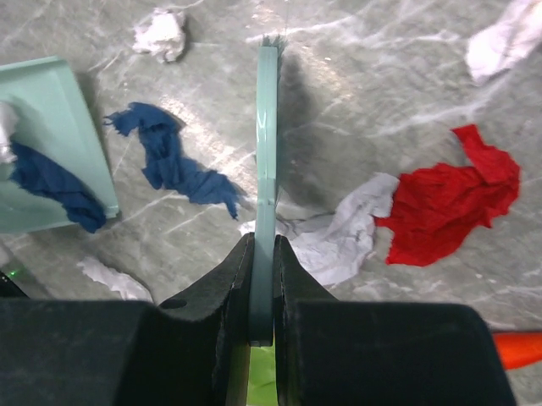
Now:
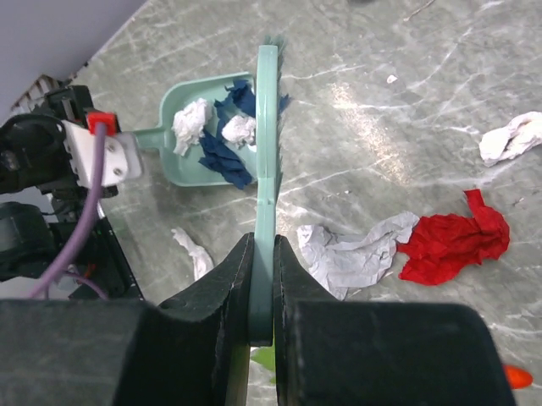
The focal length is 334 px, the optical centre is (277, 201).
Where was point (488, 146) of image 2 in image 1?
[479, 57]
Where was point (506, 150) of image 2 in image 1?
[504, 57]
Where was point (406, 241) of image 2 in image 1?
[386, 214]
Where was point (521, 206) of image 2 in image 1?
[527, 132]
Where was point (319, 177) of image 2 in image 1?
[251, 149]
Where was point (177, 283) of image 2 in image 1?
hidden
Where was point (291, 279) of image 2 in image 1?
on the gripper
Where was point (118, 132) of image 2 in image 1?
out of view
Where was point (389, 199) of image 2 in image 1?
[351, 159]
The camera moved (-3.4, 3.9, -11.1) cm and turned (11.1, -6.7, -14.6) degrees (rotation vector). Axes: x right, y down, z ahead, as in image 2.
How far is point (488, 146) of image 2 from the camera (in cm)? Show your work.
In image 1: (479, 57)
Lens distortion: small
Without the rotation = (479, 57) rotated by (-11.1, 6.7, 14.6) degrees = (548, 180)
Disparity in x = 548 − 488 = 60 px
Pixels from centre = 548 − 277 = 271 px
Depth = (focal length × move right − pixels from centre × move ahead) / disparity = (334 × (-3.4) − 271 × (-11.1)) / 60 = (-1135.6 − (-3008.1)) / 60 = 1872.5 / 60 = 31.2 cm
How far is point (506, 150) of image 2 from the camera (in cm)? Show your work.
In image 1: (504, 57)
Lens distortion: small
Without the rotation = (504, 57) rotated by (-11.1, 6.7, 14.6) degrees = (576, 186)
Disparity in x = 576 − 506 = 70 px
Pixels from centre = 576 − 277 = 299 px
Depth = (focal length × move right − pixels from centre × move ahead) / disparity = (334 × (-3.4) − 299 × (-11.1)) / 70 = (-1135.6 − (-3318.9)) / 70 = 2183.3 / 70 = 31.2 cm
